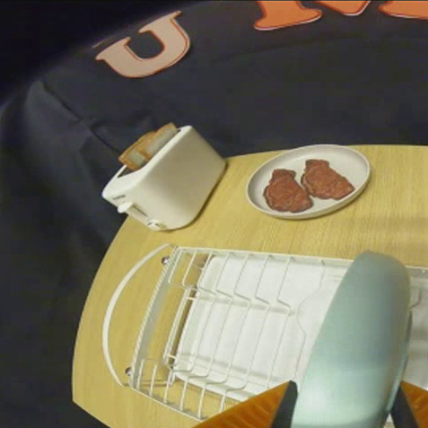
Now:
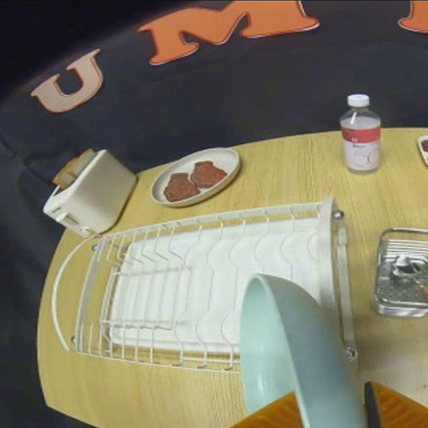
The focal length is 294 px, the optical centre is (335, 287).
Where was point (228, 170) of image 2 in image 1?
[354, 181]
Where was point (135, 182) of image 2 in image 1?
[224, 169]
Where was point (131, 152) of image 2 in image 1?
[222, 130]
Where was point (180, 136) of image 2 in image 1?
[289, 122]
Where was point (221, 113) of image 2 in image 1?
[345, 102]
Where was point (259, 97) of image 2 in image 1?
[398, 90]
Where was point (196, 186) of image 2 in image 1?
[307, 193]
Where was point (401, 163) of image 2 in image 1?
out of view
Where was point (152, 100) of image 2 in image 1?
[254, 72]
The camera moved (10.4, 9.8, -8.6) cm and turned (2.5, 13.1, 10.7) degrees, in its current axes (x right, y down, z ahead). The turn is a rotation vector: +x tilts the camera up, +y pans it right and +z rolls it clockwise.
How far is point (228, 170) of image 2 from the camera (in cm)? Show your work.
In image 1: (354, 181)
Lens distortion: too large to triangulate
Estimated depth ≈ 48.5 cm
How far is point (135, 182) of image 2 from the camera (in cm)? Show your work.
In image 1: (224, 169)
Lens distortion: too large to triangulate
Estimated depth ≈ 53.0 cm
